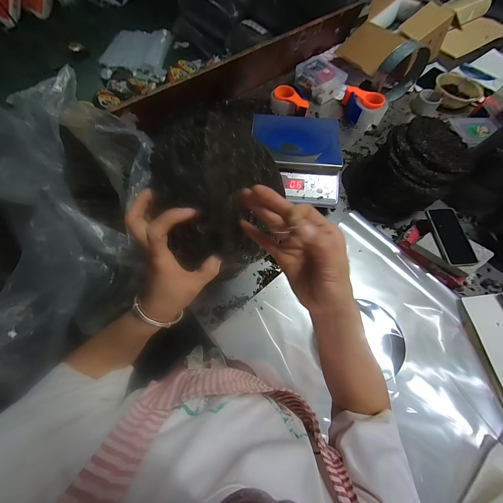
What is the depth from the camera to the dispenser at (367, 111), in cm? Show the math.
Edges: (342, 99), (384, 114)
Physical size across the view: about 17.5 cm
Size in the image = sqrt((384 - 342)^2 + (114 - 99)^2) = 45 px
Focal length: about 220 px
Depth = focal length * physical size / size in the image = 220 * 17.5 / 45 = 85.6 cm
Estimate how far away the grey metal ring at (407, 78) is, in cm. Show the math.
Edges: (428, 47), (384, 95)
Physical size across the view: about 25.2 cm
Size in the image = sqrt((428 - 384)^2 + (95 - 47)^2) = 65 px
Depth = focal length * physical size / size in the image = 220 * 25.2 / 65 = 85.3 cm
